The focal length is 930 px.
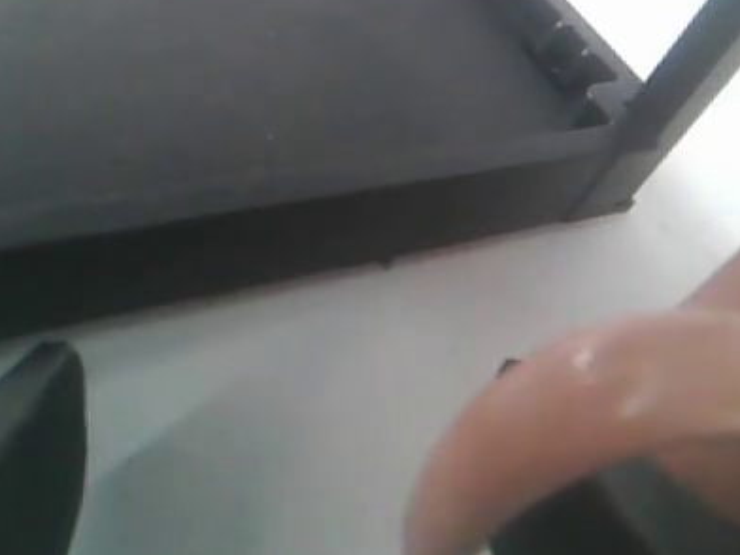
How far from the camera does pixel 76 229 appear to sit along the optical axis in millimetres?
120

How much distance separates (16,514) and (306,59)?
117 millimetres

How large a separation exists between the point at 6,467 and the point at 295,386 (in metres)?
0.064

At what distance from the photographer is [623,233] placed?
200mm

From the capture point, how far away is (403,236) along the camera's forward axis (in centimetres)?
16.5

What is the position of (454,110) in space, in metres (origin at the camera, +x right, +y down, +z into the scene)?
(0.017, -0.034, 0.188)

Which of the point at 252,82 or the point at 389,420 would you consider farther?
the point at 252,82

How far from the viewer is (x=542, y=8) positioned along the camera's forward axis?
20.5 cm

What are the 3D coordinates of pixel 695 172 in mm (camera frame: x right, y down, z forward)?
(76, -25, 226)

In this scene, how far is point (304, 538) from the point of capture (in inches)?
5.29

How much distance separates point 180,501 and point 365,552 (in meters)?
0.027

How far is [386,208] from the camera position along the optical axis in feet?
0.502

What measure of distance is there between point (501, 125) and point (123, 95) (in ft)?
0.246

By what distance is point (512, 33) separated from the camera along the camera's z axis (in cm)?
20.9

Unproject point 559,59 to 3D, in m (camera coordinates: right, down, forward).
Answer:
(0.040, -0.046, 0.198)

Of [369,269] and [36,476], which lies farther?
[369,269]

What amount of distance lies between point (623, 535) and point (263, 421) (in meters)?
0.068

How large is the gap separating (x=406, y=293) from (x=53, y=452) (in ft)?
0.259

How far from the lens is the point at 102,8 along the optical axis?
17.5 cm

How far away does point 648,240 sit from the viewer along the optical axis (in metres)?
0.202

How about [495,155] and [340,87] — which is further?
[340,87]

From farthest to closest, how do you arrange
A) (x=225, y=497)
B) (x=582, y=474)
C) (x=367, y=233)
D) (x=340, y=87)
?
1. (x=340, y=87)
2. (x=367, y=233)
3. (x=225, y=497)
4. (x=582, y=474)

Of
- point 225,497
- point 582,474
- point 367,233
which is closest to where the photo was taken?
point 582,474
